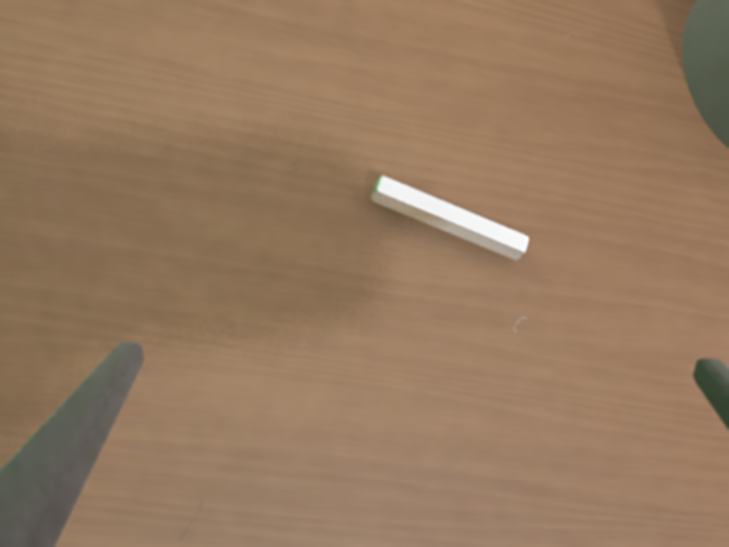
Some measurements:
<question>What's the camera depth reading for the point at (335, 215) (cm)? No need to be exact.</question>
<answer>Around 19 cm.</answer>
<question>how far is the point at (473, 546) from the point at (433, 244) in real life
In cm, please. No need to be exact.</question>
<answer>Around 8 cm.</answer>
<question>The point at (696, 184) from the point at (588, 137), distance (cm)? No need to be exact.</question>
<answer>Around 4 cm.</answer>
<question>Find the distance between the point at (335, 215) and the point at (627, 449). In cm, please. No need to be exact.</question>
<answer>Around 11 cm.</answer>
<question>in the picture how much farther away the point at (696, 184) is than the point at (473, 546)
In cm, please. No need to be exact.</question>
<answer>Around 4 cm.</answer>
